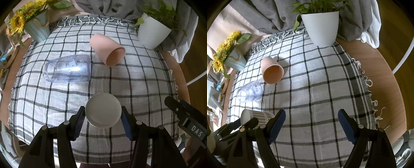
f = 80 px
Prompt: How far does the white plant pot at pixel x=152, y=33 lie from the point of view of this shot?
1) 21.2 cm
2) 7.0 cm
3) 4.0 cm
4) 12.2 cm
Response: 1

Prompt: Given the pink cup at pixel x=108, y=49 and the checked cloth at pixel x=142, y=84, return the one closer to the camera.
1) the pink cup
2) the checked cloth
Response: 1

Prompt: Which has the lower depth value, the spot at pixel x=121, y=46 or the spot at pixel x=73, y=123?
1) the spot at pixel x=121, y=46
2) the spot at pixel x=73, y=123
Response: 2

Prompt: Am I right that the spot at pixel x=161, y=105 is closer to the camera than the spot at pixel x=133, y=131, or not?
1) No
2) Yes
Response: 1

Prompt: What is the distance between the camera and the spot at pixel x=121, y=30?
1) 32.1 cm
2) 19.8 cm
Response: 1

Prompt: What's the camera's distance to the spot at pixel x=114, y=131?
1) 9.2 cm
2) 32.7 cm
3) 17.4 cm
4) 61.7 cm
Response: 3

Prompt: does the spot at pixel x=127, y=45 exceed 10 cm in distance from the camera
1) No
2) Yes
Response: 2

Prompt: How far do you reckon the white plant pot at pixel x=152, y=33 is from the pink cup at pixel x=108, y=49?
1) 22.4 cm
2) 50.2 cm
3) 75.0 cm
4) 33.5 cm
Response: 1

